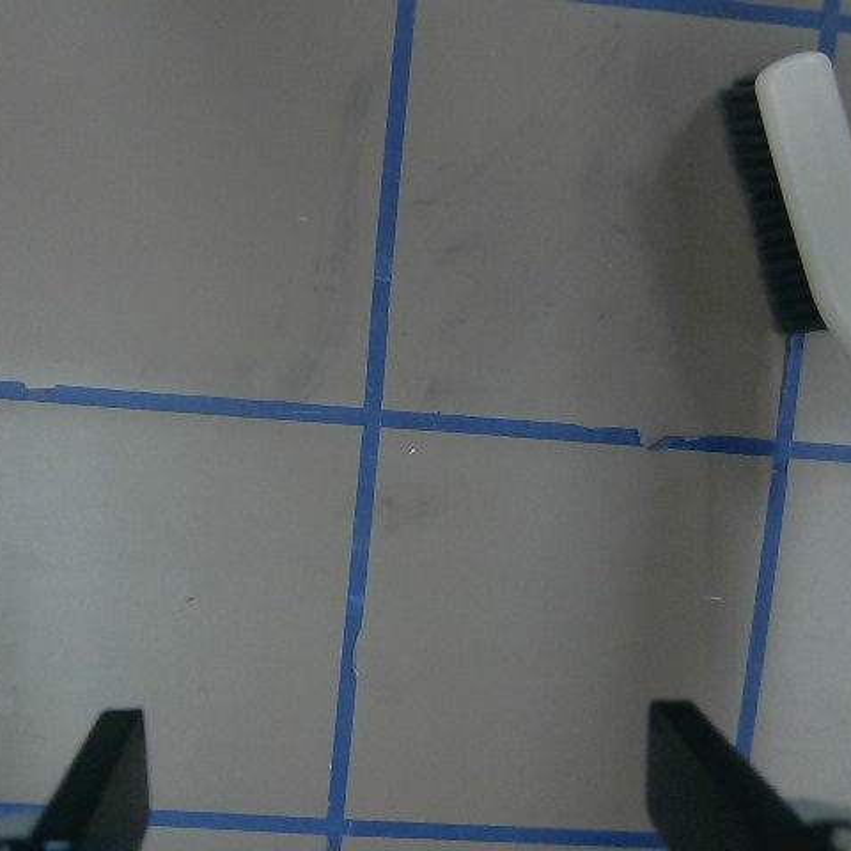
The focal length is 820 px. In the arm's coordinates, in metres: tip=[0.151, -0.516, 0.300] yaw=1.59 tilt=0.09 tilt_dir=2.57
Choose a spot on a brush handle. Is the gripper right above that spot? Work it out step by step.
Brush handle: at (798, 96)
Going straight down, the gripper lands at: (330, 517)
Gap right in the image ≈ 0.234 m
Gap up in the image ≈ 0.213 m
Image right, in the arm's axes = (cos(yaw), sin(yaw)) = (cos(1.59), sin(1.59)) = (-0.019, 1.000)
Image up, in the arm's axes = (-sin(yaw), cos(yaw)) = (-1.000, -0.019)
Move = gap right * image right + gap up * image up = 0.234 * (-0.019, 1.000) + 0.213 * (-1.000, -0.019) = (-0.217, 0.230) m
New position = tip + move = (0.151, -0.516) + (-0.217, 0.230) = (-0.066, -0.286) m
Distance to move = sqrt((-0.217)^2 + 0.230^2) = 0.316 m
Lined up (within 0.02 m)? 0.316 >= 0.02, so no
